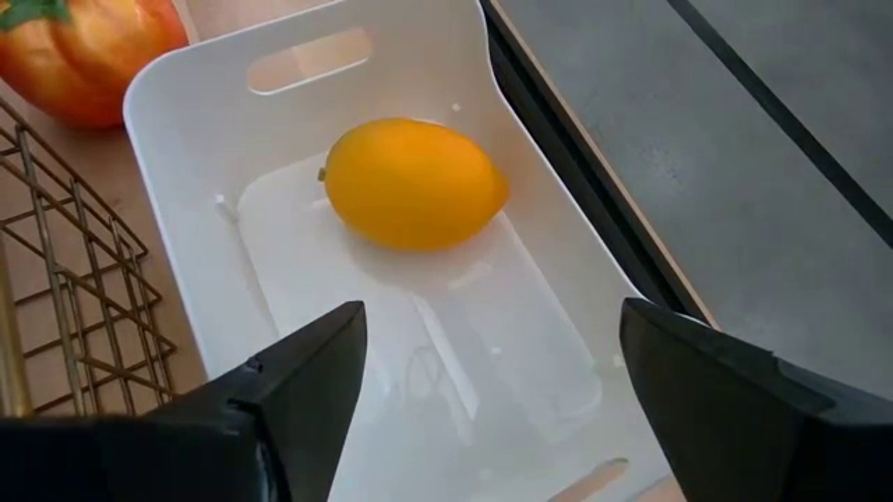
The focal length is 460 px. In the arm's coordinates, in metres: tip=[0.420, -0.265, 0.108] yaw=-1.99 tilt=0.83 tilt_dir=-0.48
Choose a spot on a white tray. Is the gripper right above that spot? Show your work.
White tray: at (461, 347)
Going straight down, the gripper lands at: (456, 399)
Error right in the image ≈ 0.003 m
Error up in the image ≈ 0.023 m
Image right, in the arm's axes = (cos(yaw), sin(yaw)) = (cos(-1.99), sin(-1.99)) = (-0.407, -0.913)
Image up, in the arm's axes = (-sin(yaw), cos(yaw)) = (0.913, -0.407)
Move = error right × image right + error up × image up = 0.003 × (-0.407, -0.913) + 0.023 × (0.913, -0.407) = (0.020, -0.012) m
Target = tip + move = (0.420, -0.265) + (0.020, -0.012) = (0.440, -0.277) m
Length of the move = √(0.020² + (-0.012)²) = 0.023 m
Lined up (within 0.02 m)? 0.023 ≥ 0.02, so no
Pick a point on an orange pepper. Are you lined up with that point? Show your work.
Orange pepper: at (84, 56)
Going straight down, the gripper lands at: (456, 399)
Error right in the image ≈ -0.168 m
Error up in the image ≈ 0.134 m
Image right, in the arm's axes = (cos(yaw), sin(yaw)) = (cos(-1.99), sin(-1.99)) = (-0.407, -0.913)
Image up, in the arm's axes = (-sin(yaw), cos(yaw)) = (0.913, -0.407)
Move = error right × image right + error up × image up = -0.168 × (-0.407, -0.913) + 0.134 × (0.913, -0.407) = (0.191, 0.099) m
Target = tip + move = (0.420, -0.265) + (0.191, 0.099) = (0.611, -0.166) m
Length of the move = √(0.191² + 0.099²) = 0.215 m
Lined up (within 0.02 m)? 0.215 ≥ 0.02, so no
